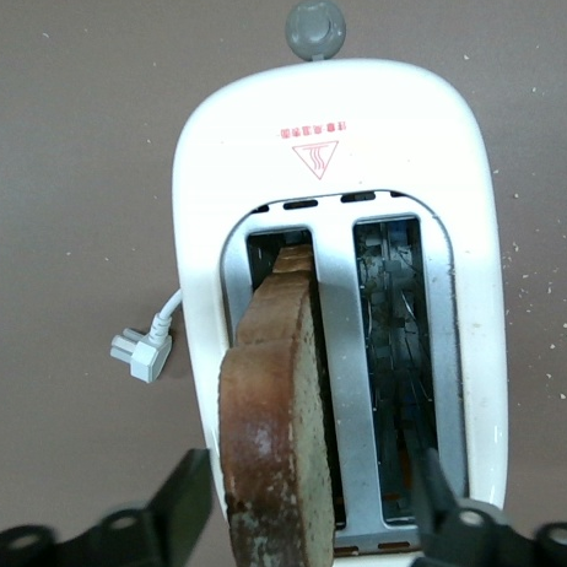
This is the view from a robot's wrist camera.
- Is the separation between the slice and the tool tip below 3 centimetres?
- no
